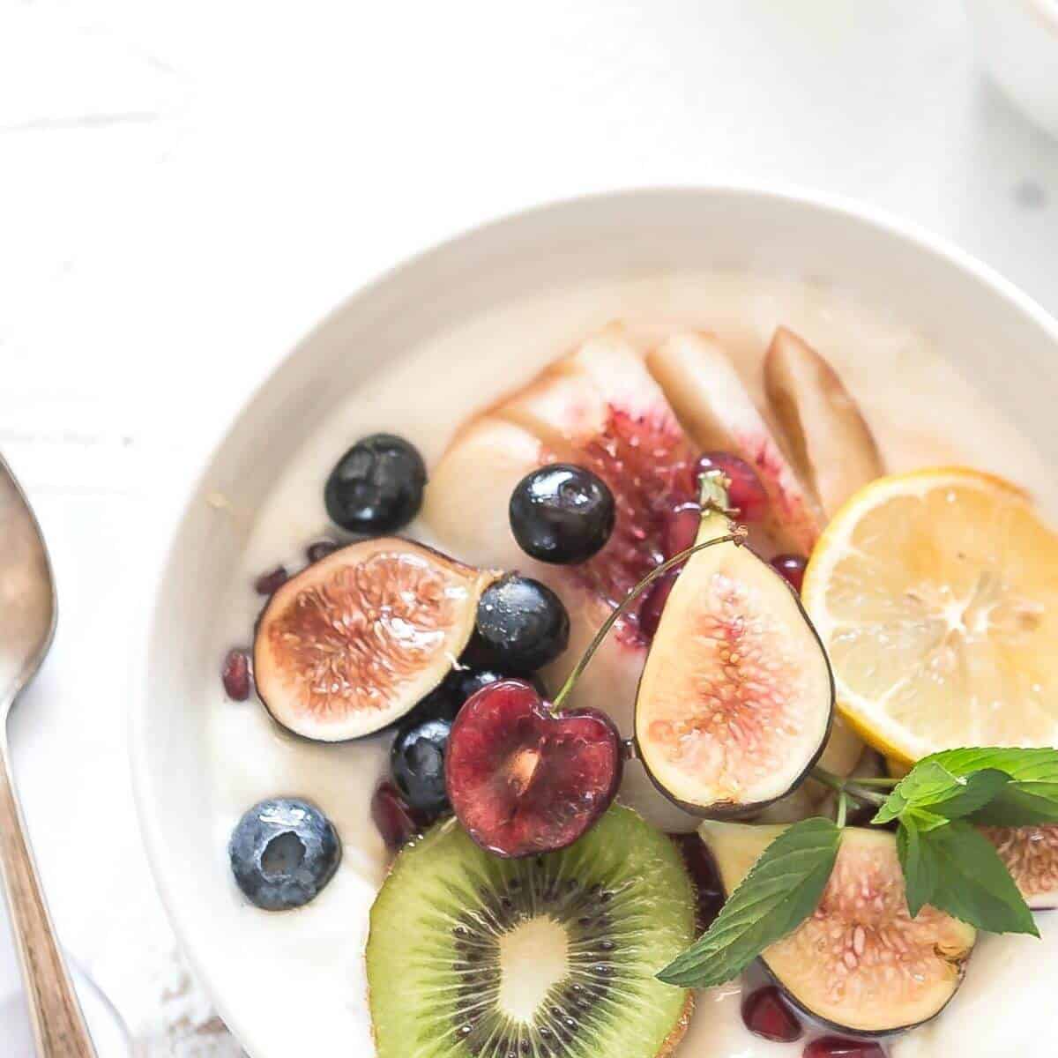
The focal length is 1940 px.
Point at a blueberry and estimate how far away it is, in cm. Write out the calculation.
Position in the image: (284, 853)
Endpoints: (254, 903), (312, 805)
Apparent span = √((312 - 254)² + (903 - 805)²) = 114 px
Real span ≈ 1.6 cm
Depth = focal length × real span / apparent span = 1940 × 1.6 / 114 = 27.2 cm
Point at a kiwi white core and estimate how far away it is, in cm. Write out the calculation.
Position in the image: (531, 966)
Endpoints: (513, 1020), (547, 916)
Apparent span = √((547 - 513)² + (1020 - 916)²) = 109 px
Real span ≈ 1.5 cm
Depth = focal length × real span / apparent span = 1940 × 1.5 / 109 = 26.7 cm
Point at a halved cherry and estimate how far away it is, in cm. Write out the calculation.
Position in the image: (530, 771)
Endpoints: (448, 753), (617, 787)
Apparent span = √((617 - 448)² + (787 - 753)²) = 172 px
Real span ≈ 2.4 cm
Depth = focal length × real span / apparent span = 1940 × 2.4 / 172 = 27.1 cm
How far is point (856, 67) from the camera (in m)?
0.314
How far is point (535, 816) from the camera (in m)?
0.265
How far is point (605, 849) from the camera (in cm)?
27.1
